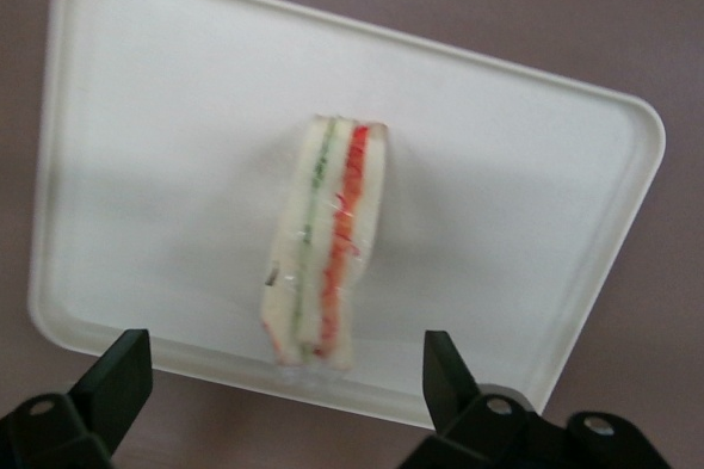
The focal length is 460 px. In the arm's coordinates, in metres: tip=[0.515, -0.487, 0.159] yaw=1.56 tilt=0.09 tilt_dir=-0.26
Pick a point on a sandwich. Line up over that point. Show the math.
Sandwich: pixel (328, 242)
Spot straight below the gripper: (306, 238)
Offset right in the image ≈ 0.013 m
Offset up in the image ≈ -0.002 m
Image right, in the arm's axes = (cos(yaw), sin(yaw)) = (cos(1.56), sin(1.56)) = (0.011, 1.000)
Image up, in the arm's axes = (-sin(yaw), cos(yaw)) = (-1.000, 0.011)
Move = offset right · image right + offset up · image up = 0.013 · (0.011, 1.000) + (-0.002) · (-1.000, 0.011) = (0.002, 0.013) m
Target = tip + move = (0.515, -0.487) + (0.002, 0.013) = (0.517, -0.474) m
Length of the move = √(0.002² + 0.013²) = 0.013 m
Lined up before the move (within 0.02 m)? 0.013 < 0.02, so yes
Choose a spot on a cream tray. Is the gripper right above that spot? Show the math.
Cream tray: pixel (156, 111)
Spot straight below the gripper: (306, 238)
Offset right in the image ≈ -0.097 m
Offset up in the image ≈ 0.067 m
Image right, in the arm's axes = (cos(yaw), sin(yaw)) = (cos(1.56), sin(1.56)) = (0.011, 1.000)
Image up, in the arm's axes = (-sin(yaw), cos(yaw)) = (-1.000, 0.011)
Move = offset right · image right + offset up · image up = -0.097 · (0.011, 1.000) + 0.067 · (-1.000, 0.011) = (-0.068, -0.096) m
Target = tip + move = (0.515, -0.487) + (-0.068, -0.096) = (0.447, -0.583) m
Length of the move = √((-0.068)² + (-0.096)²) = 0.118 m
Lined up (within 0.02 m)? 0.118 ≥ 0.02, so no
